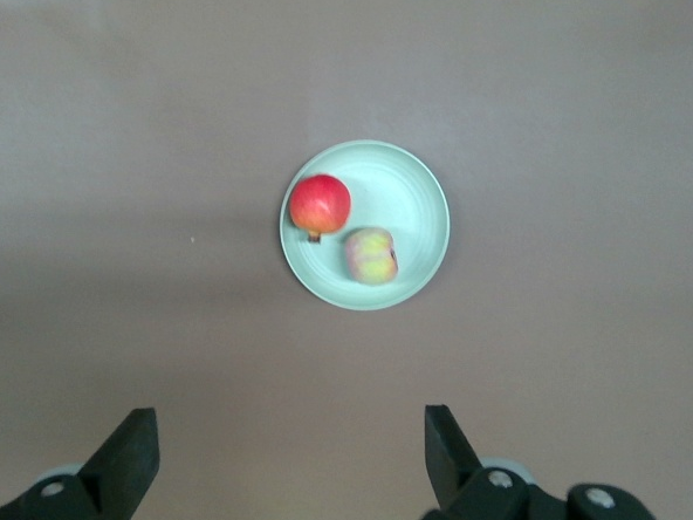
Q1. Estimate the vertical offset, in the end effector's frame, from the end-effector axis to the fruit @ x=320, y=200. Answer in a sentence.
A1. The gripper should go 72 mm up.

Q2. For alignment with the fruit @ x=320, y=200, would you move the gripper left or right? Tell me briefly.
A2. My answer: right.

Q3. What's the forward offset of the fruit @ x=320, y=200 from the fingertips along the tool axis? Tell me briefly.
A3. 403 mm from the fingertips.

